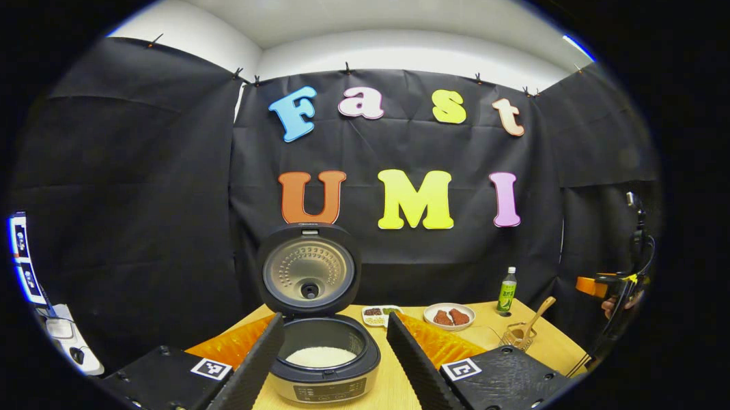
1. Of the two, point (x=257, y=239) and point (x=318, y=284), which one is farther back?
Point (x=257, y=239).
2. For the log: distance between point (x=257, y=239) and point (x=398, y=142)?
84.5 cm.
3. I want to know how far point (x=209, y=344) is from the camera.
7.1 cm.
